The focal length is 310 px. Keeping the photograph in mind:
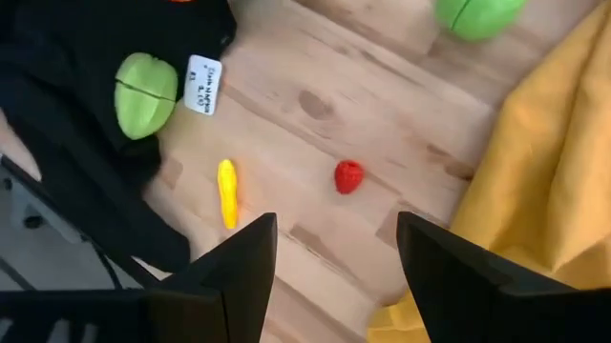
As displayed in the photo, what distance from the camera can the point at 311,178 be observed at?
270 mm

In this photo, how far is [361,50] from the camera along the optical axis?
243 mm

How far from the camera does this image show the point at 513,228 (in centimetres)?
21.5

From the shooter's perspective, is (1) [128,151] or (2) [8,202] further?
(2) [8,202]

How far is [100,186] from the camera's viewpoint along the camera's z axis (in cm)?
30.8

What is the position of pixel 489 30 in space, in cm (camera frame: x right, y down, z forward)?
(11.3, -9.0, 19.5)

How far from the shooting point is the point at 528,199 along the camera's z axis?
21.0 cm

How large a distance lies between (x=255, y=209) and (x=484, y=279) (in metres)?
0.246

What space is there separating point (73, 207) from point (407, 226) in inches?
15.07

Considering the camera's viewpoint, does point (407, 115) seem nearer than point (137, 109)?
Yes

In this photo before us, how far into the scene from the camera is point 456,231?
8.96 inches

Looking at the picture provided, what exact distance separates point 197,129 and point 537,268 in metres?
0.295

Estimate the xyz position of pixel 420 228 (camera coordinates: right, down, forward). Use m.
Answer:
(0.031, 0.016, 0.089)

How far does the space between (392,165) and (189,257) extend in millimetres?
220

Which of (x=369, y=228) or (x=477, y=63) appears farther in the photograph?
(x=369, y=228)

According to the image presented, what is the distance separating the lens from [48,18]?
301mm

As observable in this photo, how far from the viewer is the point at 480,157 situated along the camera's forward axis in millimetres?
230

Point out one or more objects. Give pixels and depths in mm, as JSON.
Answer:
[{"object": "red strawberry", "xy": [348, 176], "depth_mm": 247}]
